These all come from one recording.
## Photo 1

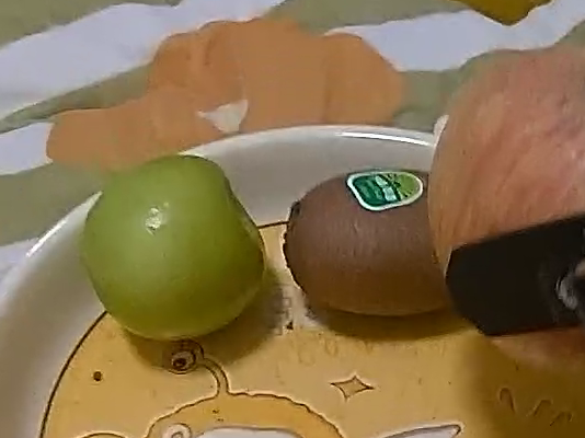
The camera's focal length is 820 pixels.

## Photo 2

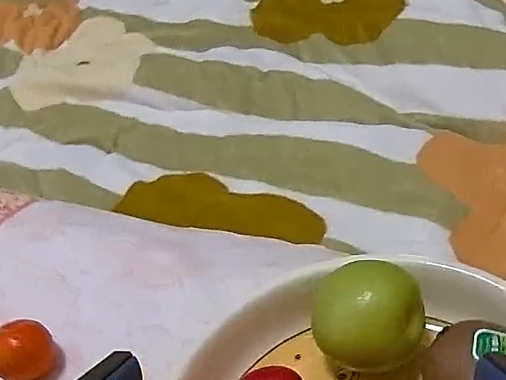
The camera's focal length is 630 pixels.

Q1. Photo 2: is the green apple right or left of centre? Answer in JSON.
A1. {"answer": "right"}

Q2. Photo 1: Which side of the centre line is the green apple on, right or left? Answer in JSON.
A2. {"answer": "left"}

